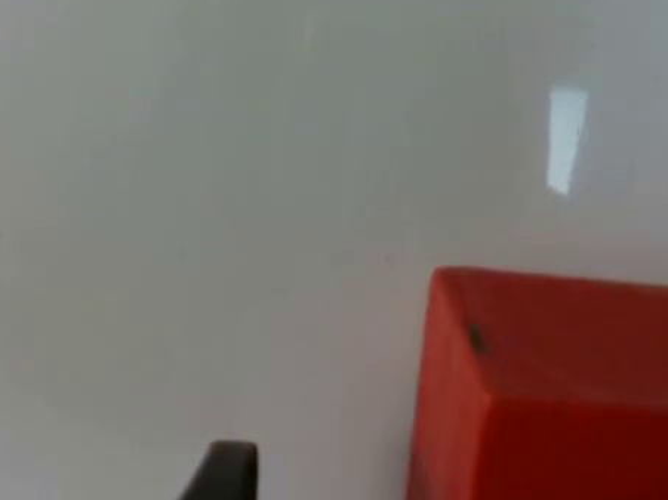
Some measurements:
Find the distance between point (123, 372) and the camera. Say it as you would aloud. -> Fourteen centimetres
If I'm looking through this camera, how far away is point (382, 12)? Say it as you would aloud. -> Thirteen centimetres
What distance is there between point (123, 372) and point (268, 201)? Say it as you would aloud. -> Four centimetres
how far away is point (231, 237) from the camera in this shot
Say it as you would aloud. -> Fourteen centimetres
What's the depth to point (268, 201)? Say it as you would aloud. -> Fourteen centimetres
I want to know how far point (230, 114) is from point (190, 324). Say it as you would aloud. -> Three centimetres
From this vantage point, how far off is point (190, 324)? Say it as you would aloud. -> Fourteen centimetres
Give me the depth of point (314, 153). Say it as you would aloud. -> Thirteen centimetres
